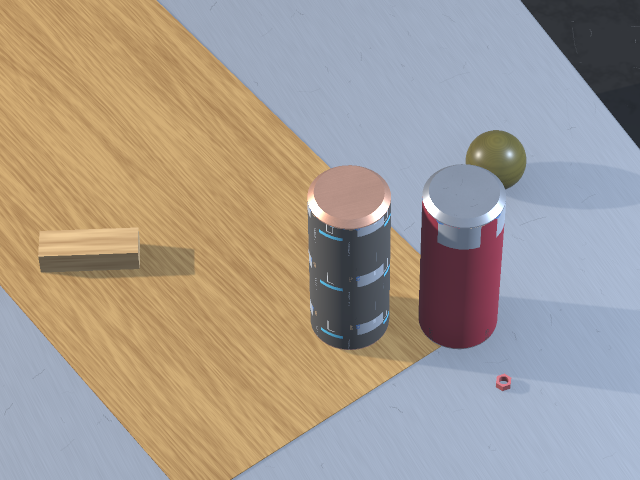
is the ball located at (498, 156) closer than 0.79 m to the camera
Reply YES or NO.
NO
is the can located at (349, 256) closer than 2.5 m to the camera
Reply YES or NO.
YES
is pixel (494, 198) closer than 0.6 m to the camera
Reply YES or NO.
NO
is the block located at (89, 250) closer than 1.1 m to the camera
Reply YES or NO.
NO
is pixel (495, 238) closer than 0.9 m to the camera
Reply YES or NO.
NO
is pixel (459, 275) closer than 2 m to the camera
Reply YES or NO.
YES
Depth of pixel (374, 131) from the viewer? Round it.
1.7 m
